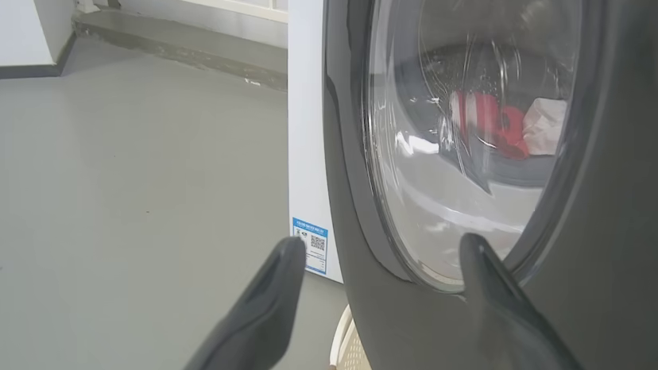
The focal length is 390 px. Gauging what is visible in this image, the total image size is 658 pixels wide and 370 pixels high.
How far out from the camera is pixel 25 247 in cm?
77.6

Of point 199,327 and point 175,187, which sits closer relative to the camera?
point 199,327

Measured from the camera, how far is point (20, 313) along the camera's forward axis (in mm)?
655

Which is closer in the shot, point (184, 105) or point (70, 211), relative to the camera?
point (70, 211)

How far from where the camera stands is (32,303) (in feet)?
2.197

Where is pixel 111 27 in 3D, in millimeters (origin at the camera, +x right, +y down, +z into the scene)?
(-830, -605, 1578)

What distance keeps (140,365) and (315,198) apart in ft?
1.126

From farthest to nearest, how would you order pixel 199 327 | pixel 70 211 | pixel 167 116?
1. pixel 167 116
2. pixel 70 211
3. pixel 199 327

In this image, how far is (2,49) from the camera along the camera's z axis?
138.7 cm

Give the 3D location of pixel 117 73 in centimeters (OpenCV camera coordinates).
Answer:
(-76.8, -40.7, 150.6)

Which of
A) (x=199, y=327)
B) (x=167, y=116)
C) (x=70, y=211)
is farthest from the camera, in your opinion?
(x=167, y=116)

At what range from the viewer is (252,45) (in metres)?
1.468

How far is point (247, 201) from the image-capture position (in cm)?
90.1

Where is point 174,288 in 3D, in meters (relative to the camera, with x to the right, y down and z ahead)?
(-0.263, 0.179, 0.702)

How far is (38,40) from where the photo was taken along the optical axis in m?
1.402

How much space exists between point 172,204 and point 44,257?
0.779 ft

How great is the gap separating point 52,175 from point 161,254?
0.406 meters

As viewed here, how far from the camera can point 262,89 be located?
142.6cm

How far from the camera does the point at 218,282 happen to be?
0.715 meters

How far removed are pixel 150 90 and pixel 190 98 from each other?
155mm

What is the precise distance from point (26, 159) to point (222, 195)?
50.7 centimetres

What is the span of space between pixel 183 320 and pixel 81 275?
216 millimetres

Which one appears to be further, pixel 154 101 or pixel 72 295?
pixel 154 101
